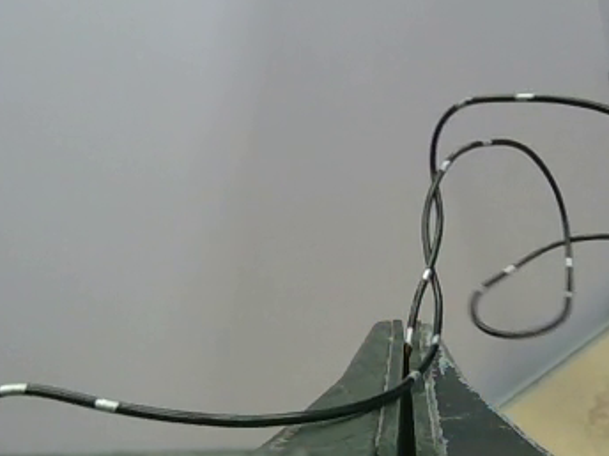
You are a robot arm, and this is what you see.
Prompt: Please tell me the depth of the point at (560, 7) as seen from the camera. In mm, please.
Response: 805

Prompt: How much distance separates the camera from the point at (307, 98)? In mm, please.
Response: 709

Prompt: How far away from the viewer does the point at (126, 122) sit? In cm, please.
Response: 64.9

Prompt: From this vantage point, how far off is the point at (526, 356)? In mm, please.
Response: 912

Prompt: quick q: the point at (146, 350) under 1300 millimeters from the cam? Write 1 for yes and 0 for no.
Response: 1

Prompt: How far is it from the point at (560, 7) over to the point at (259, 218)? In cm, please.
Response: 44.0

